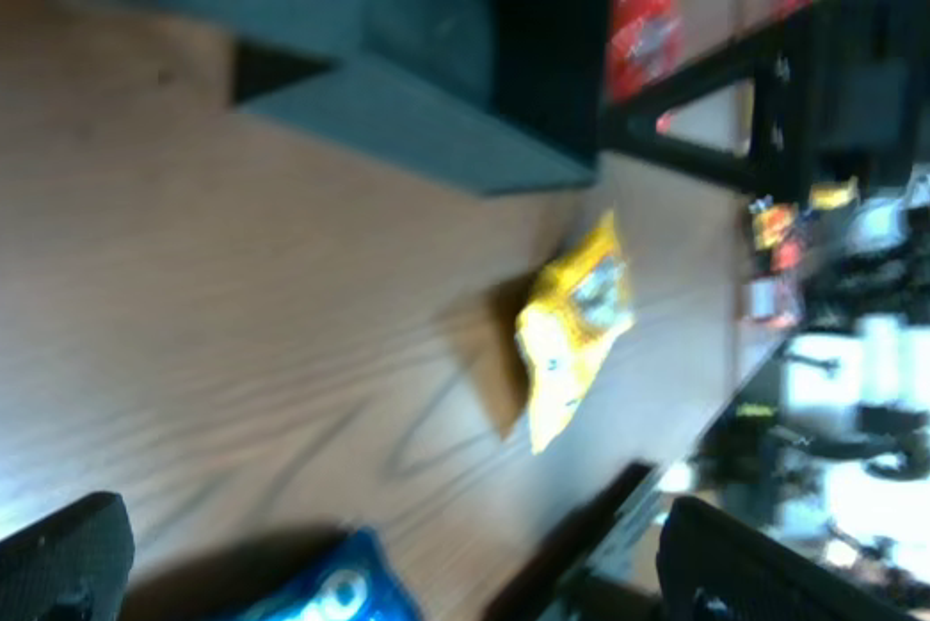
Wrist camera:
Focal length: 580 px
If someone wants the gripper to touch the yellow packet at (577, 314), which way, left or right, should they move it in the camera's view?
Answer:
right
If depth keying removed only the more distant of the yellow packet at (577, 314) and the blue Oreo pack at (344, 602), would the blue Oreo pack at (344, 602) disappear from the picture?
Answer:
no
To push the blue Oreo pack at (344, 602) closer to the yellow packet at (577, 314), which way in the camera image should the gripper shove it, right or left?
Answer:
right
